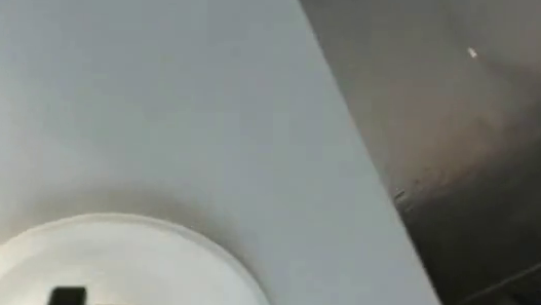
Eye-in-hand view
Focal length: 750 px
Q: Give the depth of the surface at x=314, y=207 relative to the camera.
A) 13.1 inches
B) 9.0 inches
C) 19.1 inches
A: A
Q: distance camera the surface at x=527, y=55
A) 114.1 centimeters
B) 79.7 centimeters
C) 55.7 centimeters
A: C
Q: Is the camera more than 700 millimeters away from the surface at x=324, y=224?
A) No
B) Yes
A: A
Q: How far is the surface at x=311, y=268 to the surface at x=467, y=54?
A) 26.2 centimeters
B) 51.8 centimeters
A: A
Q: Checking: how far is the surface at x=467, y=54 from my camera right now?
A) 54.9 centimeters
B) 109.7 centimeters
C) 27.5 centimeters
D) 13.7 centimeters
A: A
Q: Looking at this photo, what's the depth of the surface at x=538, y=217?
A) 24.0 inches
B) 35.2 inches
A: A
